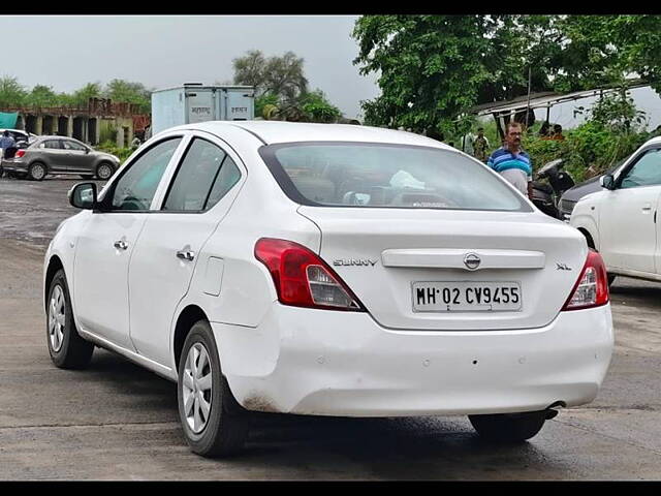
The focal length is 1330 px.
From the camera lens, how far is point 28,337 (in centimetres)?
994

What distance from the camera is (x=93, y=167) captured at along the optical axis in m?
46.8

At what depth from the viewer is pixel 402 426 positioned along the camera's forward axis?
7.19 metres

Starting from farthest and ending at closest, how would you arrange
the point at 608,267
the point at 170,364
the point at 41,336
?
the point at 608,267 > the point at 41,336 > the point at 170,364

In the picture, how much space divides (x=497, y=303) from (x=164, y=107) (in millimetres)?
32113

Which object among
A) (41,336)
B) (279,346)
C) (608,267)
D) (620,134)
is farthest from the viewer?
(620,134)

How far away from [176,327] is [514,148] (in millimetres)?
7402

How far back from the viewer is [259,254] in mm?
5746

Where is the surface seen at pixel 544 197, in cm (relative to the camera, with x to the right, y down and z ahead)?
(265, -62, 1642)

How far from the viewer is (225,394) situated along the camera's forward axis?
591 centimetres

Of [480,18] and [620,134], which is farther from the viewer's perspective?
[480,18]

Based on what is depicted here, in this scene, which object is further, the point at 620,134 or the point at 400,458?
the point at 620,134

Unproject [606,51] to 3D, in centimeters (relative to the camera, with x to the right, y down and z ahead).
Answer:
(934, -665, 4491)

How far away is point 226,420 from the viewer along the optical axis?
5977mm

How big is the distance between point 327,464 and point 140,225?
5.92 ft

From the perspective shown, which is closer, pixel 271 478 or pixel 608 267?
pixel 271 478

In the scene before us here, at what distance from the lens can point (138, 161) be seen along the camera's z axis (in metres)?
7.93

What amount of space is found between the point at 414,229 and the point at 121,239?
7.33ft

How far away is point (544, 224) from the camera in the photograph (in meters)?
6.09

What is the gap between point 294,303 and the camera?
5.55 metres

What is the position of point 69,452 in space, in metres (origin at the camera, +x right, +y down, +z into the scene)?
(-1.22, 0.96, 6.23)

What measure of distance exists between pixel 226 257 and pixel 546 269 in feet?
4.72

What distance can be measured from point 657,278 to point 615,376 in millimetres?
4500
